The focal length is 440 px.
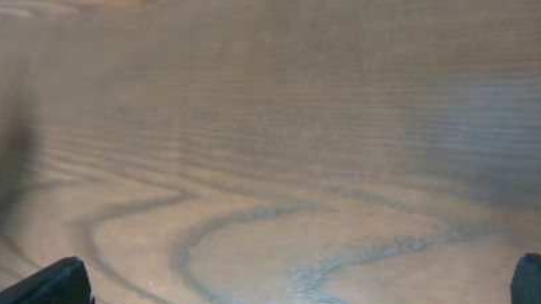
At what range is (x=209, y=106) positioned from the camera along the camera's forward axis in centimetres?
34.5

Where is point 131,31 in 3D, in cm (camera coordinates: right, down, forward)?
(-13.2, -11.5, 41.8)

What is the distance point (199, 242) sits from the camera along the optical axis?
308mm

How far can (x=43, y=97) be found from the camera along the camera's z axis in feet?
1.439

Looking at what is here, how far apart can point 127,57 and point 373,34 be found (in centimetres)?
23.0

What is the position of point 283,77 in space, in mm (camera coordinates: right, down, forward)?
(10, -56, 325)

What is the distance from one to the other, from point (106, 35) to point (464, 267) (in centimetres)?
37.5

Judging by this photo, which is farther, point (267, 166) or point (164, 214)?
point (164, 214)

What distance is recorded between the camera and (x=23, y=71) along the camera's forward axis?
470 millimetres

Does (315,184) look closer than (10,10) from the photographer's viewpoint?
Yes

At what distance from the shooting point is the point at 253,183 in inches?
12.01

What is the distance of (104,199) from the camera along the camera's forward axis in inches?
14.10

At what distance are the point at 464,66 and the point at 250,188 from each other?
0.162 meters

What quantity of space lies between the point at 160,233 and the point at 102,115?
13.5 centimetres

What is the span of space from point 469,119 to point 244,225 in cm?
15.9

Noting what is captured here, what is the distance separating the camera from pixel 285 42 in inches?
13.16

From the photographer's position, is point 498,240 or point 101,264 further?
point 101,264

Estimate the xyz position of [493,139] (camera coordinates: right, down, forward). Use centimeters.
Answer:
(13.0, -0.7, 24.7)

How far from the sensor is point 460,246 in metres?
0.236

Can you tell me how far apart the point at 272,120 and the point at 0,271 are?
0.266 meters

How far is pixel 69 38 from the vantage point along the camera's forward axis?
0.456 m

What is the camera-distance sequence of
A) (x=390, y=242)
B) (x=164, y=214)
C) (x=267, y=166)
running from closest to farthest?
(x=390, y=242), (x=267, y=166), (x=164, y=214)

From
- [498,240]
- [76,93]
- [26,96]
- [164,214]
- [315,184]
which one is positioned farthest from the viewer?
[26,96]
